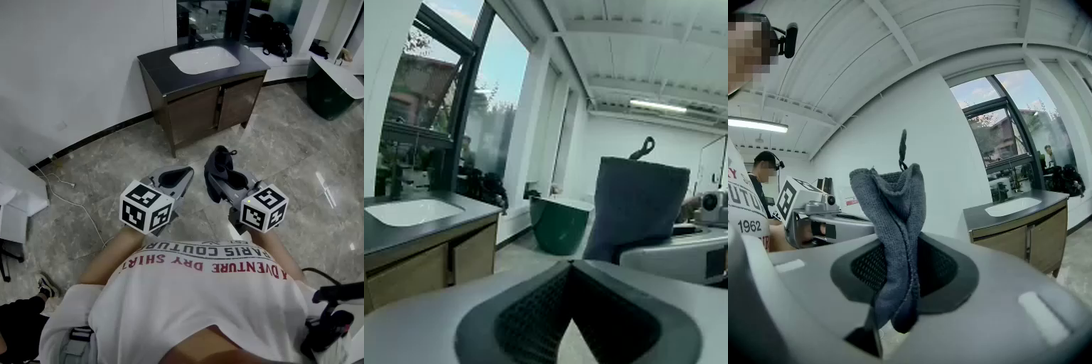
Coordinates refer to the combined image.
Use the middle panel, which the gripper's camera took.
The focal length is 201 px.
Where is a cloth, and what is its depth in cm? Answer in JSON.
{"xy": [640, 208], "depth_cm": 12.7}
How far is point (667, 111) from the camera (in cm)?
420.2
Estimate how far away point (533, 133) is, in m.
2.572
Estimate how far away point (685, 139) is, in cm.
414.5
